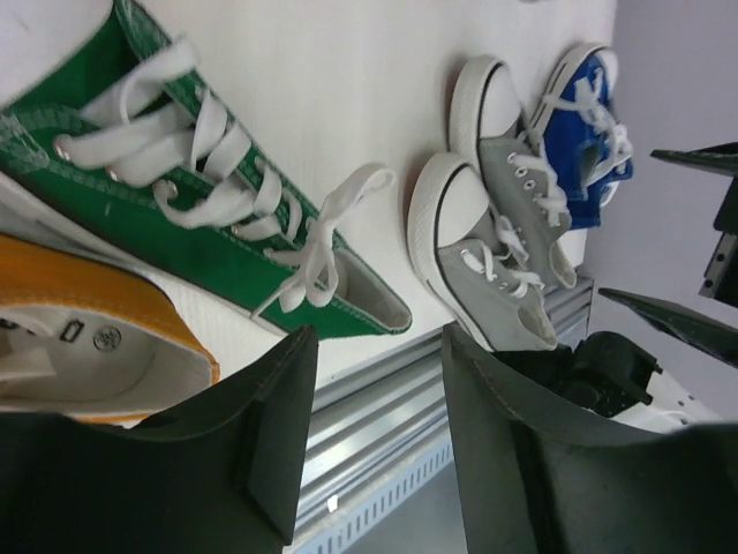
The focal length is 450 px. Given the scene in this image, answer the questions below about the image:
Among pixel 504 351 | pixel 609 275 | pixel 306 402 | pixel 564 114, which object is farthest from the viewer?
pixel 609 275

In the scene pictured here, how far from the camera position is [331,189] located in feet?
1.005

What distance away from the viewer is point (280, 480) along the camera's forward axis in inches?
3.83

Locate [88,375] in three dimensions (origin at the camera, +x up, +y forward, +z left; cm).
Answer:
(-4.2, 19.3, 12.4)

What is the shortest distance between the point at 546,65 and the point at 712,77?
307 mm

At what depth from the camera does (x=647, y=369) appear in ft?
1.576

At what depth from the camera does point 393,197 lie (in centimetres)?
35.6

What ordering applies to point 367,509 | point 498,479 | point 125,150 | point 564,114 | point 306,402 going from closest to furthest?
point 498,479, point 306,402, point 125,150, point 367,509, point 564,114

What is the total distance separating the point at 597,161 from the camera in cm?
49.5

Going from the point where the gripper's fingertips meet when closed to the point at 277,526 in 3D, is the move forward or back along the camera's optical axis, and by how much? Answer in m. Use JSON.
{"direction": "back", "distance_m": 0.054}

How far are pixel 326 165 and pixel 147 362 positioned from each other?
163 millimetres

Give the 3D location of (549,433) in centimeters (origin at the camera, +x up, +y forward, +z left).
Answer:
(-2.1, 6.1, -2.4)

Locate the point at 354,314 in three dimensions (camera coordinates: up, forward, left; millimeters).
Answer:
(-21, 257, 12)

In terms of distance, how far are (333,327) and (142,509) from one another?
8.63 inches

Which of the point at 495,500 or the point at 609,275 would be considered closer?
the point at 495,500

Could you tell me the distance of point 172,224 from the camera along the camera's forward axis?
0.194m

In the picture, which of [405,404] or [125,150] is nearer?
[125,150]

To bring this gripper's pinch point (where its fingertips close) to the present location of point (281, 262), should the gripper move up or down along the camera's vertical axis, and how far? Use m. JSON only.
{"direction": "up", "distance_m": 0.026}

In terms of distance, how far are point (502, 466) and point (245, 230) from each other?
0.148 m

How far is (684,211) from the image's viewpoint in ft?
2.247

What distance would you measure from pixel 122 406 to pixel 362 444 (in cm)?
24.9

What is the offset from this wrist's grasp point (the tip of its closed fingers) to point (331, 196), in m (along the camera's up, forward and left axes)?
(0.053, 0.039, 0.019)

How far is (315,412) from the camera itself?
0.339 m

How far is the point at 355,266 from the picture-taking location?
249 mm

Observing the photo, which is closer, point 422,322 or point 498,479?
point 498,479

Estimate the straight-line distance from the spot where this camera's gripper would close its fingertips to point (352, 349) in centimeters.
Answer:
20.9

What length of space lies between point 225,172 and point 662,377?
1.636 ft
